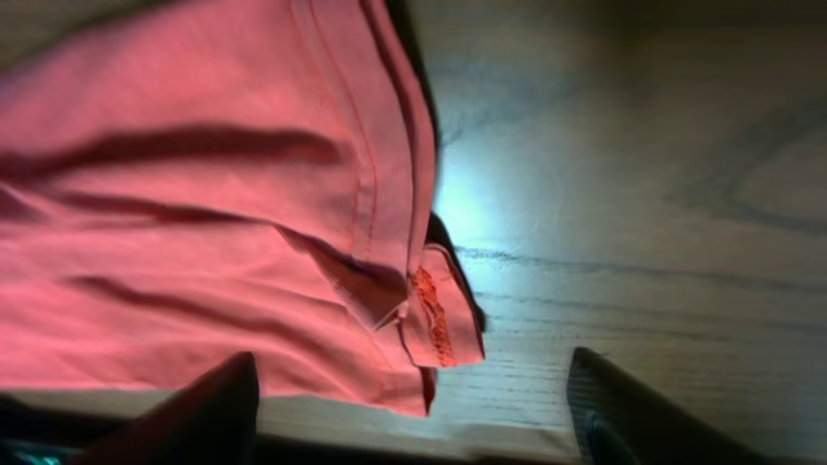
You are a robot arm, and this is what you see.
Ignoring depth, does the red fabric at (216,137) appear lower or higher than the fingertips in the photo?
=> higher
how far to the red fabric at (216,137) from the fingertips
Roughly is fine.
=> 4 inches
